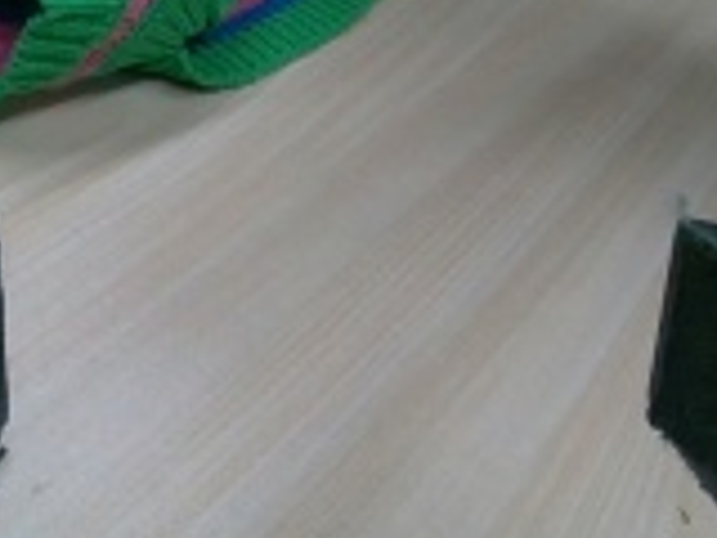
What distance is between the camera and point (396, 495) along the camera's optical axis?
0.189m

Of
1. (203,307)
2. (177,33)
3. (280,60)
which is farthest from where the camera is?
(280,60)

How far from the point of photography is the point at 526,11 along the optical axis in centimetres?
34.4

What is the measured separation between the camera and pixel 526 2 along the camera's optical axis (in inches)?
13.75

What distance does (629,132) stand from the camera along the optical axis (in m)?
0.307

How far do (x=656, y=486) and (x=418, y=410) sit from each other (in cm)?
5.2

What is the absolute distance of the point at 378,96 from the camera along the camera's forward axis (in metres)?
0.280

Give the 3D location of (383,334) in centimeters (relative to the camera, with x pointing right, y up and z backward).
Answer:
(0.5, -1.4, -21.7)

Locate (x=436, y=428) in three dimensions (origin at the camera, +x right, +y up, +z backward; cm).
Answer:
(1.5, -3.2, -20.4)

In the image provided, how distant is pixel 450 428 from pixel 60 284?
0.281ft

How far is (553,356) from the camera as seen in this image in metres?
0.229

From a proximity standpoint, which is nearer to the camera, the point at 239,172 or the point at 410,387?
the point at 410,387

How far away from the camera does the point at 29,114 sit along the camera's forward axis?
0.229 meters

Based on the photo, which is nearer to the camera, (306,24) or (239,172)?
(239,172)

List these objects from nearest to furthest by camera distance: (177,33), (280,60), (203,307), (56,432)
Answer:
(56,432)
(203,307)
(177,33)
(280,60)

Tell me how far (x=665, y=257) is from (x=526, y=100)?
0.066m

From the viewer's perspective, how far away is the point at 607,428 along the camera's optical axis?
219 millimetres

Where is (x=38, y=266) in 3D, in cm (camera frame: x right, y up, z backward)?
(-6.7, 0.0, -19.8)

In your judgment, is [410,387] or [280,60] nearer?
[410,387]

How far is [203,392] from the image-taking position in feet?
0.625

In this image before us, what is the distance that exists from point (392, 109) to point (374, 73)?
0.016 meters

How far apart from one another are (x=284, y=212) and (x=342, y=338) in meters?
0.038

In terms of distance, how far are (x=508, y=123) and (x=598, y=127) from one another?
1.26 inches
